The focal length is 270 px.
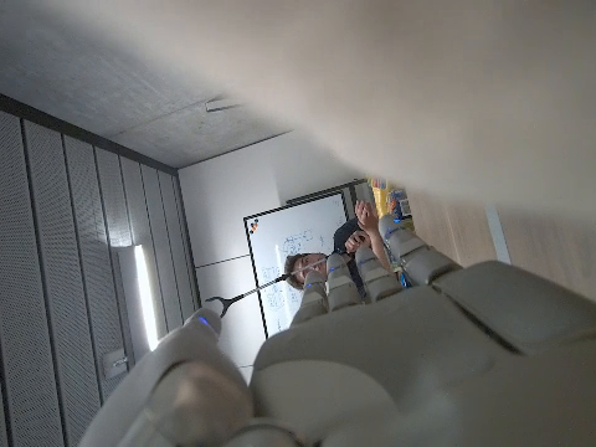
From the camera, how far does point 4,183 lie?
119.1cm

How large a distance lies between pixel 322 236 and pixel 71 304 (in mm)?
1511

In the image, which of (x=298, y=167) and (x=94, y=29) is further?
(x=298, y=167)

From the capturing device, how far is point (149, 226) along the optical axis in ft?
6.627

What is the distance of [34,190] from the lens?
1307mm

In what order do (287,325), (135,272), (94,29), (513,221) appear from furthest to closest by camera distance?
(287,325)
(135,272)
(94,29)
(513,221)

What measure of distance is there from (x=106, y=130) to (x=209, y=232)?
3.402 ft

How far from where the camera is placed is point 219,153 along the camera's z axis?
2488mm

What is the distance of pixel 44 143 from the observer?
4.645ft

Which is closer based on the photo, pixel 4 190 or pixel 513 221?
pixel 513 221

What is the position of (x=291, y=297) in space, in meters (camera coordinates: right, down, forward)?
(-0.054, 0.506, 2.014)

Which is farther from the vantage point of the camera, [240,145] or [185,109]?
[240,145]

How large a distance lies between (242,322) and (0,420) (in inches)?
58.85

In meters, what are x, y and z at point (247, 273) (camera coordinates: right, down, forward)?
(-0.439, 0.404, 2.343)

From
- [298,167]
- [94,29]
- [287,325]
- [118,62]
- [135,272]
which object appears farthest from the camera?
[298,167]

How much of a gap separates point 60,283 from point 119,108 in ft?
3.092

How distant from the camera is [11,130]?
50.50 inches

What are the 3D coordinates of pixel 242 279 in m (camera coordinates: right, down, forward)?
(-0.483, 0.454, 2.344)

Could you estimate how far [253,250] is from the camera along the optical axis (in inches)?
82.60

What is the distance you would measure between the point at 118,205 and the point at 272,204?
44.84 inches

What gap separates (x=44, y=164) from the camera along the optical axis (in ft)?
4.551

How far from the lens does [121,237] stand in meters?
1.745

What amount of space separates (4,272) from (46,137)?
27.99 inches
